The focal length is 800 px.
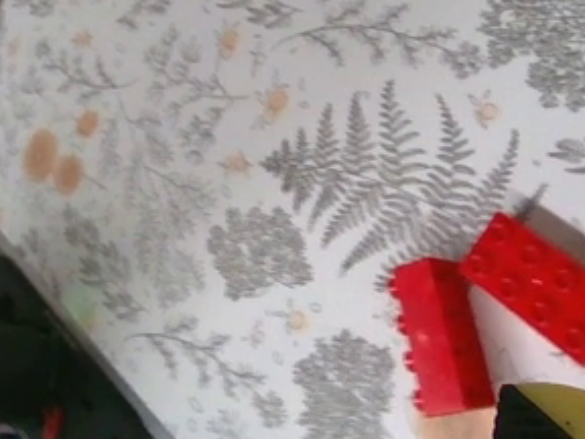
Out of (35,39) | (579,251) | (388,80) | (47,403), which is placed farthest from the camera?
(35,39)

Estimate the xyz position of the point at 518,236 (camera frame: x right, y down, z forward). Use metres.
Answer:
(0.092, 0.006, 0.335)

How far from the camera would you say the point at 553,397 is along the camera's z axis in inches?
3.52

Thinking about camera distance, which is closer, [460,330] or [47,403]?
[460,330]

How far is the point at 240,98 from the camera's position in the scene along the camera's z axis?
463 millimetres

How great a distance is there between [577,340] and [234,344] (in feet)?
0.620

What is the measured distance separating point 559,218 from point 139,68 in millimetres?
294

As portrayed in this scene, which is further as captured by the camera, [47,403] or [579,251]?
[47,403]

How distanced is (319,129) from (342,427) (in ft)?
0.494

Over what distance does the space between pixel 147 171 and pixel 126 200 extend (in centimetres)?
2.5

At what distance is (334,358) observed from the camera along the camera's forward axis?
40.4cm

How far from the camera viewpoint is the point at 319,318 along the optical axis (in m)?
0.412

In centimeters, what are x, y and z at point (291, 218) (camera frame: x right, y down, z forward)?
(-0.1, -0.1, 43.0)

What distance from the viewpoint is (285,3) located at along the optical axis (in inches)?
17.79

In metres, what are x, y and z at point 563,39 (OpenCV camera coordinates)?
(0.120, -0.080, 0.354)

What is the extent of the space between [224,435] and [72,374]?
0.121 metres

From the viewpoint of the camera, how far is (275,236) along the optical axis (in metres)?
0.435

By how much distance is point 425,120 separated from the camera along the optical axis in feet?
1.280

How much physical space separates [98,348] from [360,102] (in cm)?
23.3

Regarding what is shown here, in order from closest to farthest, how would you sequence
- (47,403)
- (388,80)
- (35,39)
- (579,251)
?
1. (579,251)
2. (388,80)
3. (47,403)
4. (35,39)

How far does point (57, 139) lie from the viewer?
1.852 ft

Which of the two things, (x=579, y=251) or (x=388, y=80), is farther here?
(x=388, y=80)

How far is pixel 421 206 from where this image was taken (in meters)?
0.386
